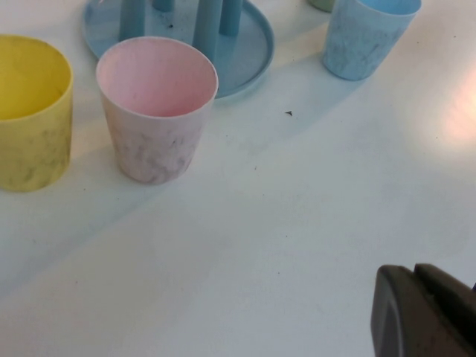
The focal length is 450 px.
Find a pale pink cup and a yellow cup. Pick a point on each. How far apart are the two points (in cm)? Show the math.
Pale pink cup: at (158, 82), depth ≈ 33.8 cm
Yellow cup: at (35, 71), depth ≈ 31.2 cm
Gap in the image plane ≈ 8.0 cm
Depth gap = 33.8 − 31.2 = 2.6 cm
Total distance = √(gap in the image plane² + depth gap²) = √(8.0² + 2.6²) = 8.4 cm
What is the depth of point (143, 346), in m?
0.283
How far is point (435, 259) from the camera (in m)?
0.359
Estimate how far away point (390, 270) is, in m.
0.106
